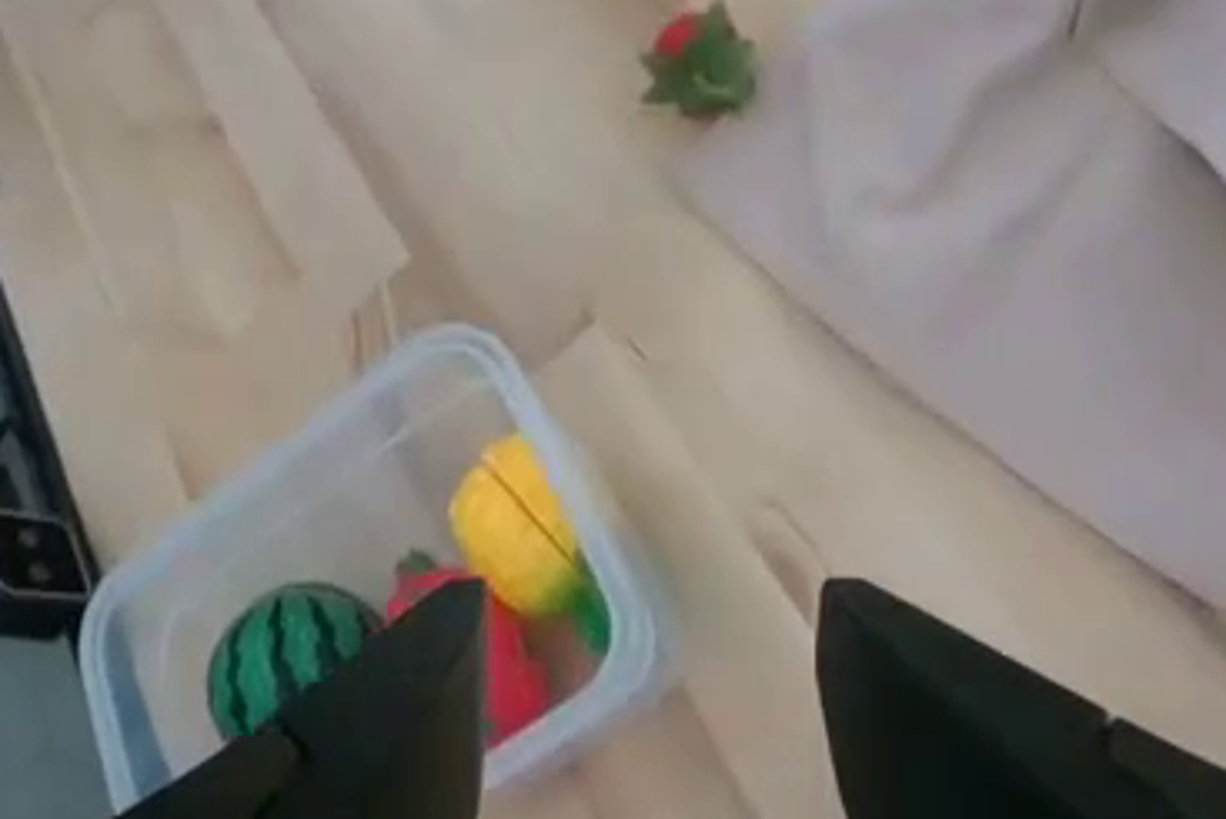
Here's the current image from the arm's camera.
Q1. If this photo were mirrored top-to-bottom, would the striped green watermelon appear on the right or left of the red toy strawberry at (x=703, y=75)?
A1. left

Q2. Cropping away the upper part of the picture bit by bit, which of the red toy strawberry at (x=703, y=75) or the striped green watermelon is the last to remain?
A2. the striped green watermelon

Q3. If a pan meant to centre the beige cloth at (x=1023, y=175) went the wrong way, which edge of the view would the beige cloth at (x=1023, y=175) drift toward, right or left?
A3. right

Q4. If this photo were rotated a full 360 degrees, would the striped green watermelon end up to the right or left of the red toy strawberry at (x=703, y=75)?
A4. left

